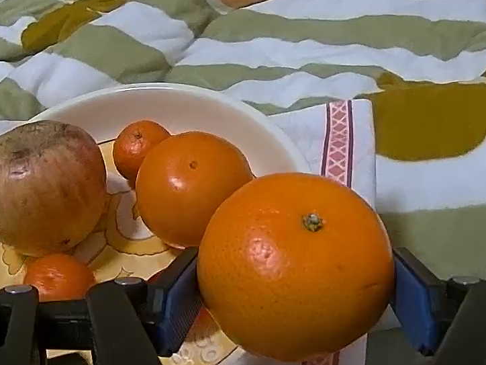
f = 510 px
From the image, the width of the large round orange seen at (295, 263) is estimated at 0.049 metres.
Measured from the camera, the closer of the large round orange seen at (295, 263) and the striped quilt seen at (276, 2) is the large round orange.
The distance of the large round orange seen at (295, 263) from the striped quilt seen at (276, 2) is about 0.704 metres.
